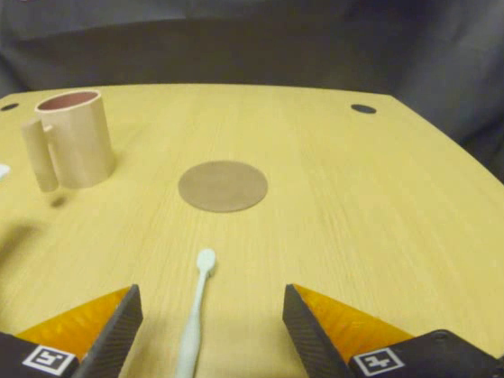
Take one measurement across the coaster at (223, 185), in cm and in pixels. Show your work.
Physical size ≈ 9.9 cm
Edge pixels: (178, 186), (268, 186)
Size in the image = 268 - 178 = 90 px
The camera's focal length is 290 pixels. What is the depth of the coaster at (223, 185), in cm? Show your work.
Depth = focal length × physical size / size in the image = 290 × 9.9 / 90 = 31.9 cm
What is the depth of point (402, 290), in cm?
17.6
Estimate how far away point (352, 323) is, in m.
0.098
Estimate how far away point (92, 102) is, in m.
0.283
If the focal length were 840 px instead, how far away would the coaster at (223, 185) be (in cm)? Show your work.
Depth = focal length × physical size / size in the image = 840 × 9.9 / 90 = 92.4 cm
